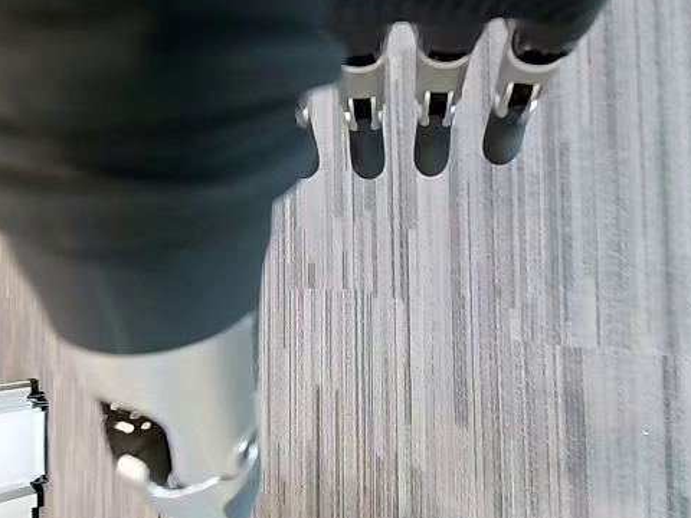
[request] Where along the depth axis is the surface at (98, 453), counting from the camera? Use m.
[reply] About 2.095 m.
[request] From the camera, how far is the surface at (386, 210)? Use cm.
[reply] About 89.0 cm.
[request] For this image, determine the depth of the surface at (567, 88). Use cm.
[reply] About 65.4 cm.
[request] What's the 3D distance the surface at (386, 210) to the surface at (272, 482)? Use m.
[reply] About 0.753 m.
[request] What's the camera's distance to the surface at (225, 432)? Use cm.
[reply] About 7.1 cm.
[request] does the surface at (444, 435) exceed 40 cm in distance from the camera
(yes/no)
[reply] Yes.
